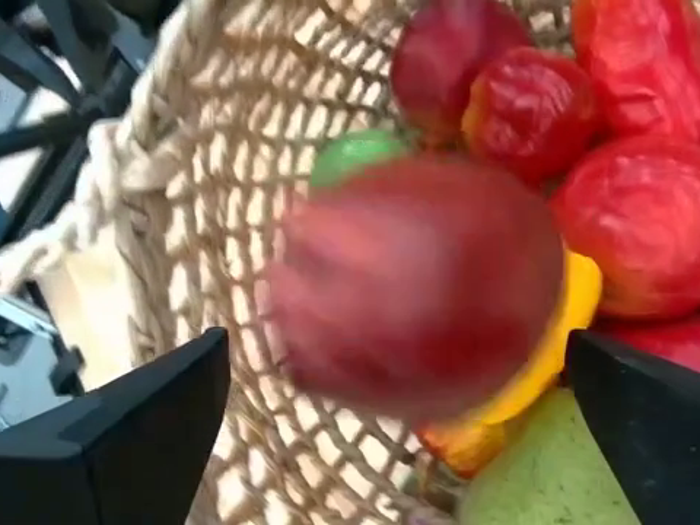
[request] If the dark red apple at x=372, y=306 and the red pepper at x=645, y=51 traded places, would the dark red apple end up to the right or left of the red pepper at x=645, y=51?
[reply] Right
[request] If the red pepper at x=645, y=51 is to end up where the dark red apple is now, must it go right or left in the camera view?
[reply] Left
